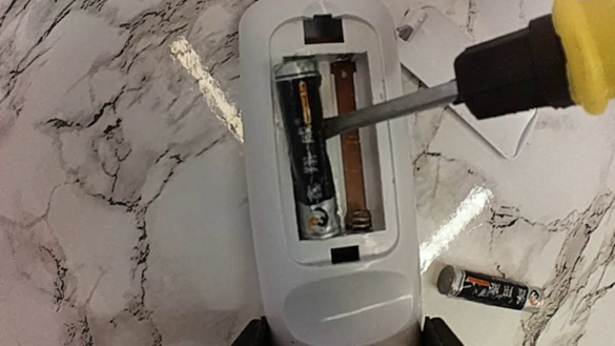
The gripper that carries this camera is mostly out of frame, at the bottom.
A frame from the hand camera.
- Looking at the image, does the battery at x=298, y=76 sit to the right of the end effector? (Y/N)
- N
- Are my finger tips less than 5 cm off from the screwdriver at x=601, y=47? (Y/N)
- N
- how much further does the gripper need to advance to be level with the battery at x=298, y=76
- 2.2 cm
